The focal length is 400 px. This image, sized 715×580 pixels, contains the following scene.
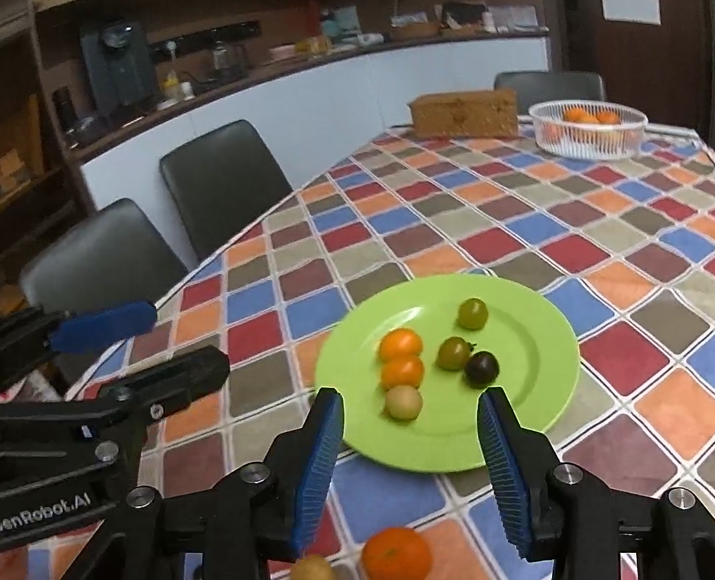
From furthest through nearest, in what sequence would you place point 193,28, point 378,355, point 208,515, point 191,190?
point 193,28, point 191,190, point 378,355, point 208,515

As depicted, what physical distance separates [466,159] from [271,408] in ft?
2.012

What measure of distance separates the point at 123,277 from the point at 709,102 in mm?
2581

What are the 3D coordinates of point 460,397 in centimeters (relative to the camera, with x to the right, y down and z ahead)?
(7.8, 8.3, 29.2)

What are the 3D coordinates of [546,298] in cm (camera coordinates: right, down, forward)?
(18.5, 0.8, 36.3)

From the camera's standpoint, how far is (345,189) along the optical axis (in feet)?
2.418

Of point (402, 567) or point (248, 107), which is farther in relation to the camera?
point (248, 107)

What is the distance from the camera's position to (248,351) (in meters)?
0.409

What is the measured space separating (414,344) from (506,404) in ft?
0.715

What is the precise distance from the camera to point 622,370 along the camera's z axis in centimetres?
26.8

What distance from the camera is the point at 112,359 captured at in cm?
46.0

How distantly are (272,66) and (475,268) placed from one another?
4.861 ft

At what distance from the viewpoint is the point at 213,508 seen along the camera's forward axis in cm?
6.9

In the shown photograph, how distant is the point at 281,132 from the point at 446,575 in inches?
56.71

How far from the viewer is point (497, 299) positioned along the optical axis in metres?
0.357

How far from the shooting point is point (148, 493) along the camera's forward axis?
7.3 cm

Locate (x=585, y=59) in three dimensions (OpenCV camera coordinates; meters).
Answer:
(1.188, -1.272, 1.637)

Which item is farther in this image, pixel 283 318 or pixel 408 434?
pixel 283 318

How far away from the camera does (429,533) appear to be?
8.44 inches

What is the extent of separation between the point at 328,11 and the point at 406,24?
1.913 ft

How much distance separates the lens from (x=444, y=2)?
167.1cm

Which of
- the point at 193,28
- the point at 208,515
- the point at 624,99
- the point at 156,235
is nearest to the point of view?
the point at 208,515

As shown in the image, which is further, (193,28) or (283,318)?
(193,28)
